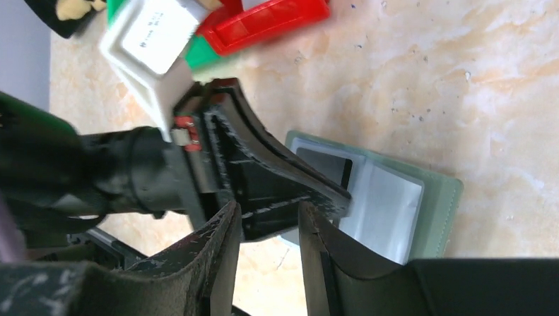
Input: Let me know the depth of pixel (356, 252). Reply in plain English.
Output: Somewhere near 0.082 m.
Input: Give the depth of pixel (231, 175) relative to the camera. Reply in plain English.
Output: Its depth is about 0.181 m.
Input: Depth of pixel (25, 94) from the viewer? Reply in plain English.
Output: The depth is 0.661 m.
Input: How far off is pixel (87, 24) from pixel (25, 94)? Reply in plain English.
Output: I'd say 0.258 m.
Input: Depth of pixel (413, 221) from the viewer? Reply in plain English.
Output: I'd say 0.214 m.
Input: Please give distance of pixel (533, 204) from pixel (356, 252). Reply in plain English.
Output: approx 0.169 m
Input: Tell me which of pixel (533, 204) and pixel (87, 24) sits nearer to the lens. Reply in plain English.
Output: That's pixel (533, 204).
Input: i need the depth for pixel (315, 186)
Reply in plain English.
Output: I'd estimate 0.200 m.
